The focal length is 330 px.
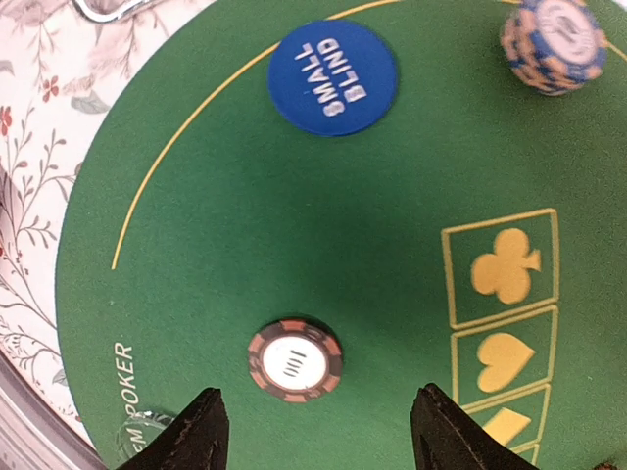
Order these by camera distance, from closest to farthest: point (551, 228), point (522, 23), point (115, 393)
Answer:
point (522, 23)
point (551, 228)
point (115, 393)

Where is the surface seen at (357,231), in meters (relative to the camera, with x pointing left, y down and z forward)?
(-0.016, -0.001, 0.126)

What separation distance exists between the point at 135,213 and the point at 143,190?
0.011 meters

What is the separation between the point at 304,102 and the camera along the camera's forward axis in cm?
11.8

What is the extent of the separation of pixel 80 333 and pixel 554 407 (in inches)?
10.16

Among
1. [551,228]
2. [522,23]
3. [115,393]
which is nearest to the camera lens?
[522,23]

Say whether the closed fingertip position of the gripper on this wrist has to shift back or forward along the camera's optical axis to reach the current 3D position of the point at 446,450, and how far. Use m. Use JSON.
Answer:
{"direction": "back", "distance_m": 0.028}

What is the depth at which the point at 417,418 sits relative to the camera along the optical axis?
8.9cm

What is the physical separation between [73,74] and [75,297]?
0.370 feet

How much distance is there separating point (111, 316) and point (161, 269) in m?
0.041

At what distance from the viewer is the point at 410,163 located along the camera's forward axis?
121 mm

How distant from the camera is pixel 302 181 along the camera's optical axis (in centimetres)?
12.4

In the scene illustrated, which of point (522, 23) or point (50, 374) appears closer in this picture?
point (522, 23)

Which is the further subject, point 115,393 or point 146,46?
point 115,393

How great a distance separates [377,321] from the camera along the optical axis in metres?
0.130

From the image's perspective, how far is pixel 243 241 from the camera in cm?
12.9

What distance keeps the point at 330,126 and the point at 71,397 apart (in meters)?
0.212

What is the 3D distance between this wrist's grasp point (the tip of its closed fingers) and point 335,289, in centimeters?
4.7

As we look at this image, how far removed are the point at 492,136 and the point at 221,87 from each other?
4.34 inches

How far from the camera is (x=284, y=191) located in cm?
12.5

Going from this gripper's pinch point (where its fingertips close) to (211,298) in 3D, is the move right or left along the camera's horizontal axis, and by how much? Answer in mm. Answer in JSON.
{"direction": "left", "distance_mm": 45}

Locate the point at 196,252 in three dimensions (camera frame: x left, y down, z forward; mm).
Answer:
(48, 8, 130)

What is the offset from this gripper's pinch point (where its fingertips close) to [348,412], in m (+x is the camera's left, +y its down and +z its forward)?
(-0.014, 0.030, 0.044)

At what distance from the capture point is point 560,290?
124 millimetres

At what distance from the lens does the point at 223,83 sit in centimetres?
12.1

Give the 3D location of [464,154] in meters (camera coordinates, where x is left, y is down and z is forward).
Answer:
(-0.059, -0.031, 0.120)
